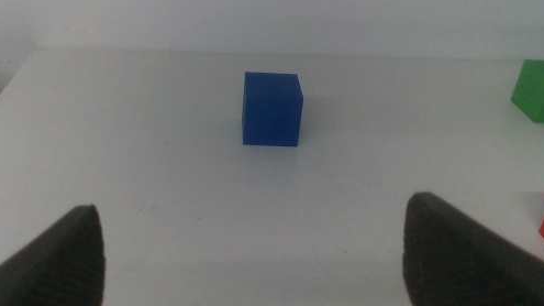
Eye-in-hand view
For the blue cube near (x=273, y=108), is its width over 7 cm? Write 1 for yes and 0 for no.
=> 0
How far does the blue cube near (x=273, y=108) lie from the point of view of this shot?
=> 44.0 cm
